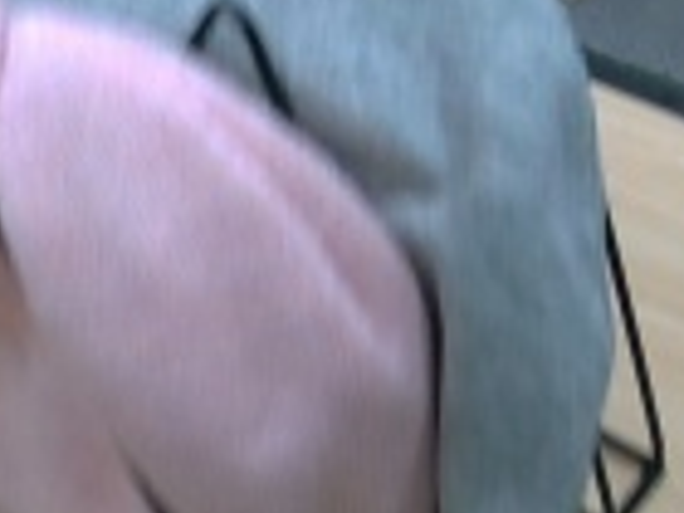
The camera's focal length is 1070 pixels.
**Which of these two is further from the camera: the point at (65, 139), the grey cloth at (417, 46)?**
The grey cloth at (417, 46)

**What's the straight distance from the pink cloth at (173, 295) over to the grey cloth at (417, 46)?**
6.8 cm

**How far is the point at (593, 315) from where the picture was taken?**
19.3 cm

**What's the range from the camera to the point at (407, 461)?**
19.5 cm

